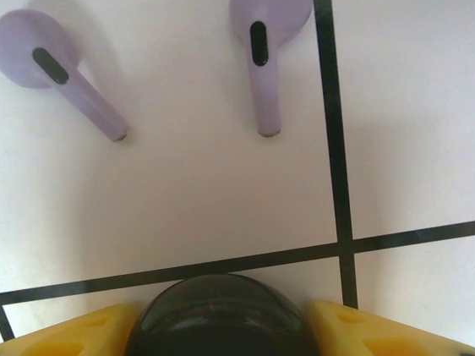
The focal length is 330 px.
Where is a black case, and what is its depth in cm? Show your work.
Location: (221, 350)
Endpoints: (130, 335), (313, 335)
Apparent size = 313 - 130 = 183 px
Physical size ~ 4.5 cm
Depth = focal length * physical size / apparent size = 330 * 4.5 / 183 = 8.1 cm
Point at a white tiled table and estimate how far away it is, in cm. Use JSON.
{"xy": [198, 202], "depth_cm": 8.4}
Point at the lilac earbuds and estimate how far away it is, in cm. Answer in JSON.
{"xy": [58, 71], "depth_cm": 6.8}
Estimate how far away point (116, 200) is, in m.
0.085
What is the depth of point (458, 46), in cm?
7.2
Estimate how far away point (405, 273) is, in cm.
8.7
